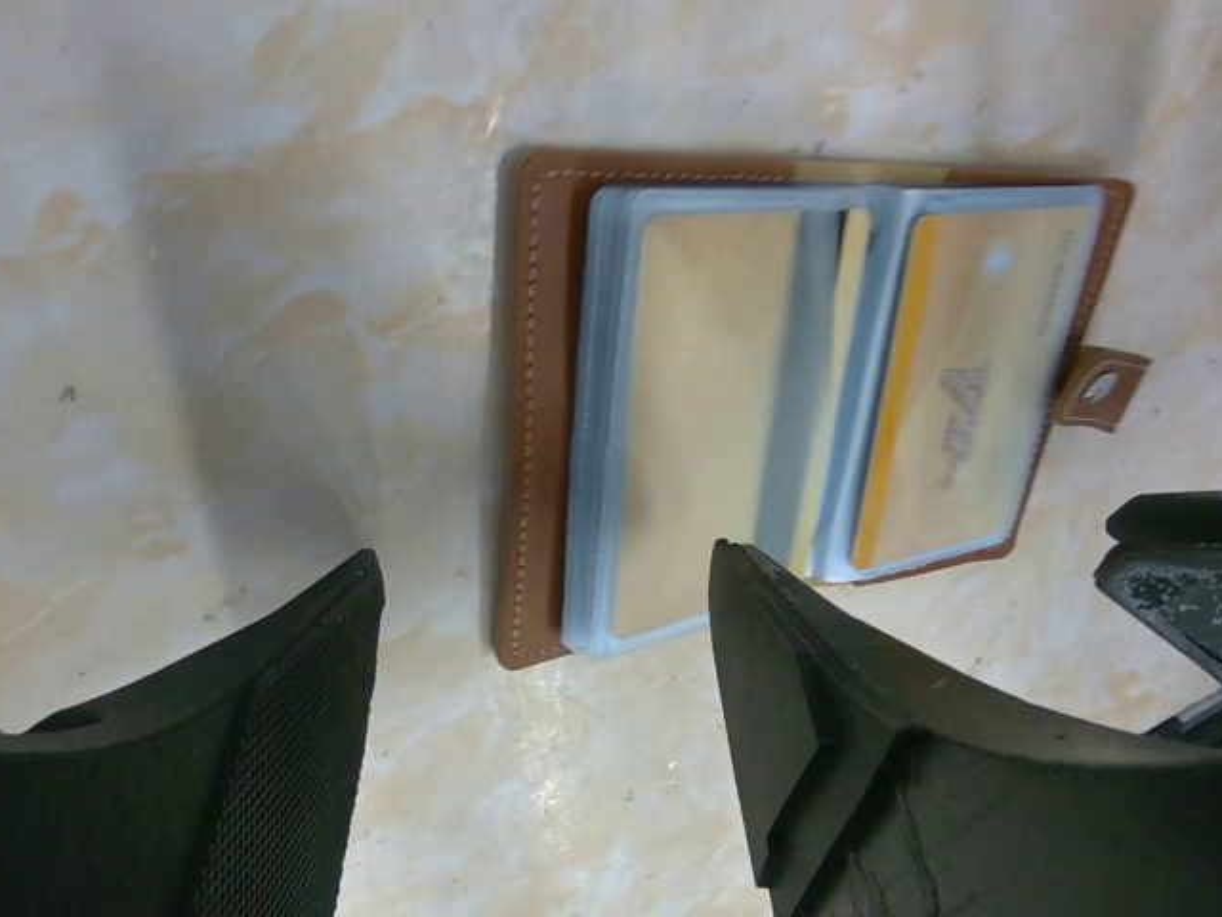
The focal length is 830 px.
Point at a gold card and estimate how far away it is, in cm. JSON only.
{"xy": [997, 258], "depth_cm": 18.2}
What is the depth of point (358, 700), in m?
0.12
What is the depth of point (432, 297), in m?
0.14
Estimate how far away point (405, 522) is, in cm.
15.6
